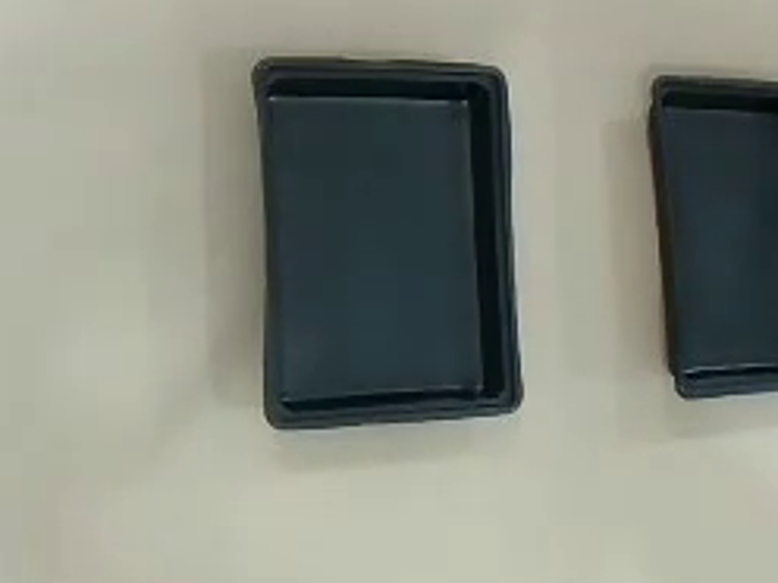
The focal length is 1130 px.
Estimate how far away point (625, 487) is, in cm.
66.8
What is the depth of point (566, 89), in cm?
63.8
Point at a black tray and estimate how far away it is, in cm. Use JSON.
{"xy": [384, 152], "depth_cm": 59.9}
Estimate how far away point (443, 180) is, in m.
0.613
